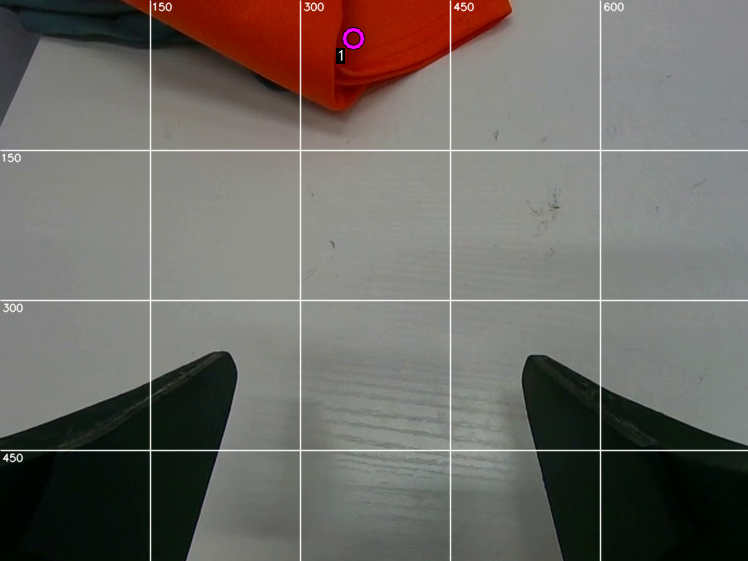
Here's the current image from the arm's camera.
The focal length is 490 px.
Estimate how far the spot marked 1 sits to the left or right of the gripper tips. left: 0.015 metres
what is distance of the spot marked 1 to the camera 0.219 metres
